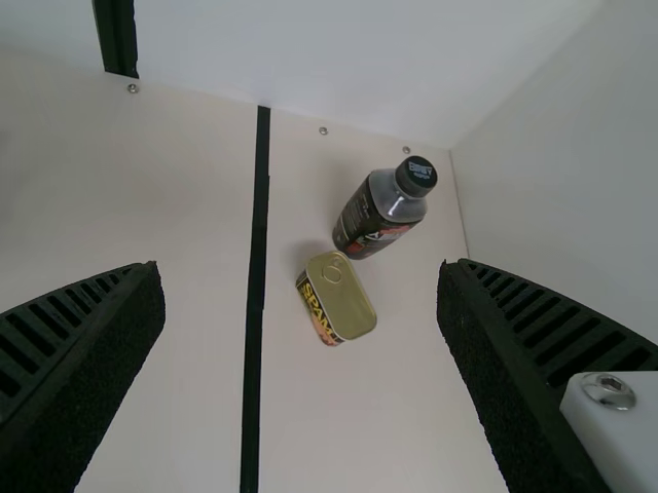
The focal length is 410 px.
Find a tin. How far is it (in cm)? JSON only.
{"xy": [345, 298], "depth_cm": 44.4}
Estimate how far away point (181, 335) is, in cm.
41.3
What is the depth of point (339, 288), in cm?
44.7
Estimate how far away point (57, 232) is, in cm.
41.0
